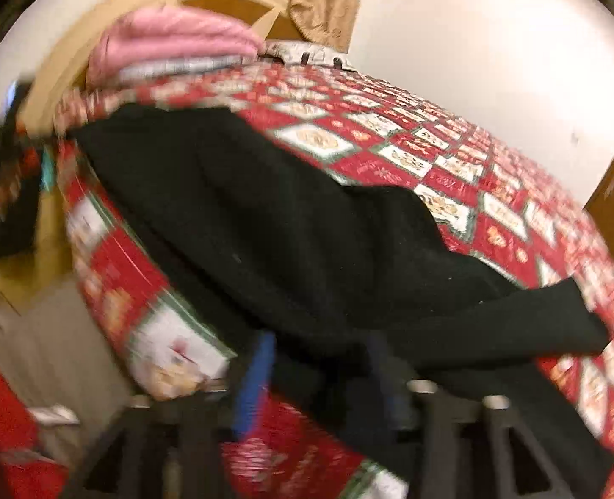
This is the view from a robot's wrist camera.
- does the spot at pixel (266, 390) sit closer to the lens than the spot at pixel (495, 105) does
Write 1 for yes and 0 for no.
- 1
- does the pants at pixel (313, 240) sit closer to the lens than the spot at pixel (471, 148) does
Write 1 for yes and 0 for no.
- 1
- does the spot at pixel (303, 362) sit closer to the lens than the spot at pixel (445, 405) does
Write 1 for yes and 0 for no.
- 0
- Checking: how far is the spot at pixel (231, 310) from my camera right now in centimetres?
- 14.8 cm.
